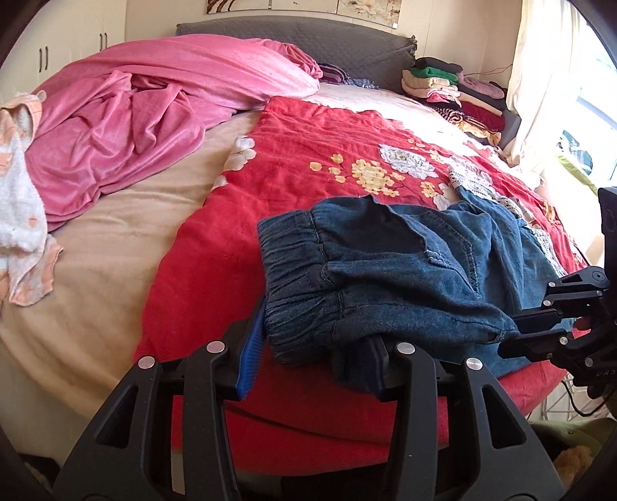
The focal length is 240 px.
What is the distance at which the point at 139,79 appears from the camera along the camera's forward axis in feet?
1.015

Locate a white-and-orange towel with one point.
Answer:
[19, 200]

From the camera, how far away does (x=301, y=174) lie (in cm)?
30.7

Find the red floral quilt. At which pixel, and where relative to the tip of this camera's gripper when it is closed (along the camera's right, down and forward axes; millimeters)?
[308, 162], offset (1, -153, 192)

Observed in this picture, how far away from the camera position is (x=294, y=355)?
121 mm

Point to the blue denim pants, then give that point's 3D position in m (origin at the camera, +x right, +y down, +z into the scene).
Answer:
[390, 278], at (0.041, 0.016, 0.113)

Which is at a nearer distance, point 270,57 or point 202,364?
point 202,364

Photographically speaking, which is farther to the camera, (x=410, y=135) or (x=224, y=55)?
(x=410, y=135)

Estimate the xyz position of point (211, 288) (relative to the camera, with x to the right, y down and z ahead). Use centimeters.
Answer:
(-7.2, 3.2, 16.5)

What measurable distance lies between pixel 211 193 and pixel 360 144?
0.866 feet

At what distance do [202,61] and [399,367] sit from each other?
0.640 metres

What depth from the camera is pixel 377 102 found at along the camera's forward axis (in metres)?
1.013

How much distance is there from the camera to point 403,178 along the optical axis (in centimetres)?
34.2

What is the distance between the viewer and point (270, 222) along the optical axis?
16.0 cm

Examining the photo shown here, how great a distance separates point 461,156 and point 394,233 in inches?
22.83

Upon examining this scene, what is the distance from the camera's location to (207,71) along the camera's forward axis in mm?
415

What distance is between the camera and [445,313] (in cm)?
10.3

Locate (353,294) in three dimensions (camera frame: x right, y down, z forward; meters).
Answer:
(0.023, 0.024, 0.116)

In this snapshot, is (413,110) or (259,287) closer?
(259,287)

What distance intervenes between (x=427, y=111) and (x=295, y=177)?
1.327m
